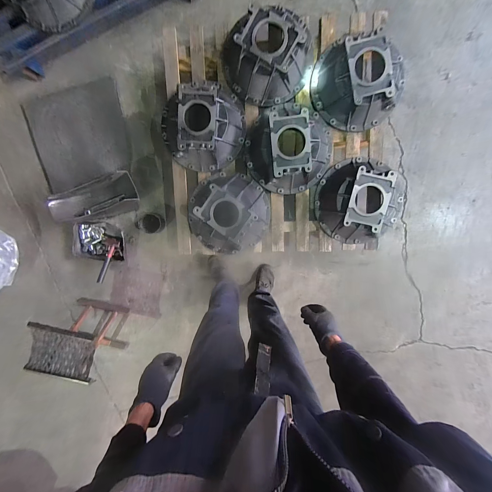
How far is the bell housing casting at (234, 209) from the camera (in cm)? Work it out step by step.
Opposite edges: (187, 213), (270, 213)
Actual size ≈ 38.7 cm
Size in the image = 270 - 187 = 83 px
Focal length ≈ 220 px
Distance = focal length * actual size / size in the image = 220 * 38.7 / 83 = 102.6 cm
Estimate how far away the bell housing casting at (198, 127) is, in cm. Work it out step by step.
Opposite edges: (204, 81), (204, 172)
Actual size ≈ 39.2 cm
Size in the image = 172 - 81 = 91 px
Distance = focal length * actual size / size in the image = 220 * 39.2 / 91 = 94.8 cm
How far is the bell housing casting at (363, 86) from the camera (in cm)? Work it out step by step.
Opposite edges: (357, 32), (357, 132)
Actual size ≈ 40.9 cm
Size in the image = 132 - 32 = 100 px
Distance = focal length * actual size / size in the image = 220 * 40.9 / 100 = 90.0 cm
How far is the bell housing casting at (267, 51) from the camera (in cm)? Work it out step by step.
Opposite edges: (267, 5), (267, 107)
Actual size ≈ 41.2 cm
Size in the image = 107 - 5 = 102 px
Distance = focal length * actual size / size in the image = 220 * 41.2 / 102 = 88.9 cm
